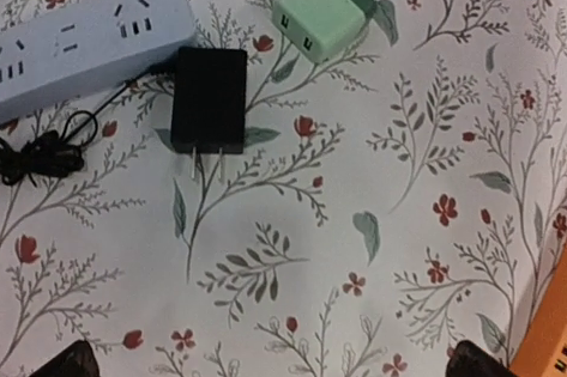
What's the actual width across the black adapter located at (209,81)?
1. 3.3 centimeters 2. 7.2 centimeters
1. 3.3 centimeters
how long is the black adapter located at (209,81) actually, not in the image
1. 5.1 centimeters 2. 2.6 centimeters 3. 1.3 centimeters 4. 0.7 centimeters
1. 5.1 centimeters
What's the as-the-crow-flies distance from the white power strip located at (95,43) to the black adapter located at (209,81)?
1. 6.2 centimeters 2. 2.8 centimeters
1. 6.2 centimeters
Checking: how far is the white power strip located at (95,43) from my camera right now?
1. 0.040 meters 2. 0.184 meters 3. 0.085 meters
2. 0.184 meters
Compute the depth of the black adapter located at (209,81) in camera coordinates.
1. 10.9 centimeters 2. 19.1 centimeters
2. 19.1 centimeters
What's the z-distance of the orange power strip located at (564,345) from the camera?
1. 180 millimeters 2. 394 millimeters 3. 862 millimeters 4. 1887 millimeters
1. 180 millimeters
